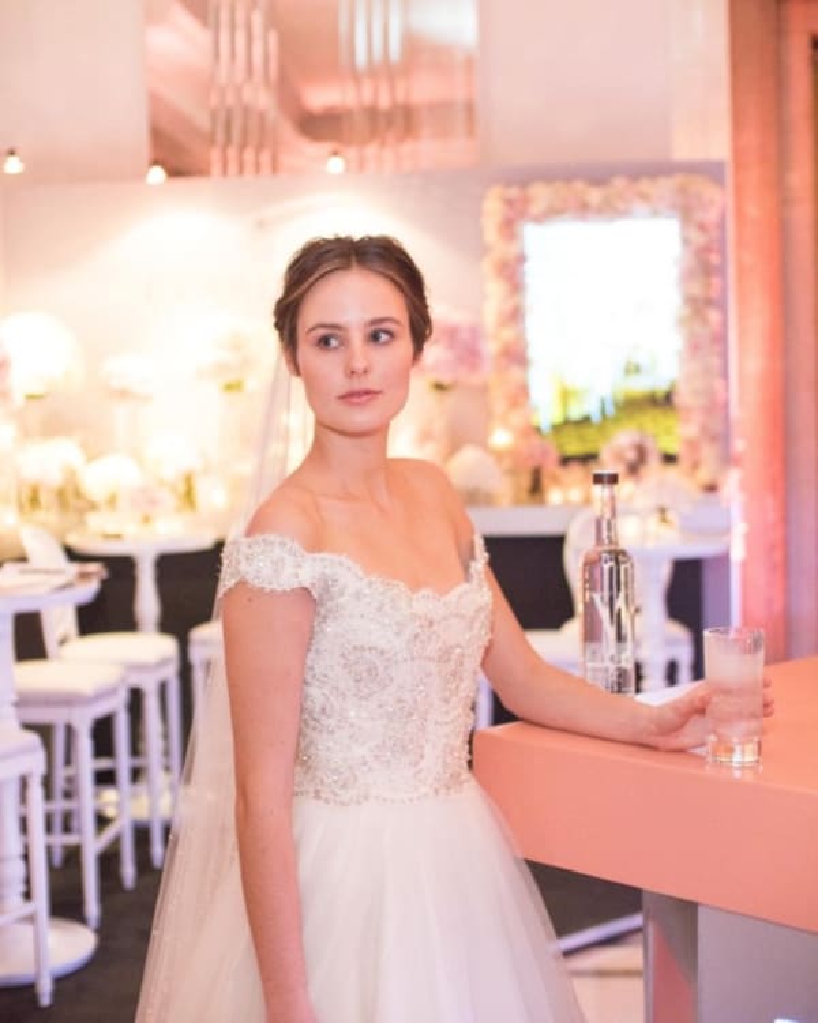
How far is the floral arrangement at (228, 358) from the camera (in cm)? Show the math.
Edge pixels: (230, 329), (230, 394)
Real size: about 24.4 cm
Apparent size = 394 - 329 = 65 px
Focal length: about 1530 px
Distance = focal length * real size / apparent size = 1530 * 24.4 / 65 = 574.3 cm
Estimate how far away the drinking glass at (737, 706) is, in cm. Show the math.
Edge pixels: (734, 627), (734, 768)
Real size: about 15.4 cm
Apparent size = 768 - 627 = 141 px
Distance = focal length * real size / apparent size = 1530 * 15.4 / 141 = 167.1 cm
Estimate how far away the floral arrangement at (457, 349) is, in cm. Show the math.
Edge pixels: (452, 315), (452, 385)
Real size: about 25.9 cm
Apparent size = 385 - 315 = 70 px
Distance = focal length * real size / apparent size = 1530 * 25.9 / 70 = 566.1 cm
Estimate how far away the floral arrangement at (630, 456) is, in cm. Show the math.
Edge pixels: (599, 457), (661, 457)
Real size: about 22.3 cm
Apparent size = 661 - 599 = 62 px
Distance = focal length * real size / apparent size = 1530 * 22.3 / 62 = 550.3 cm
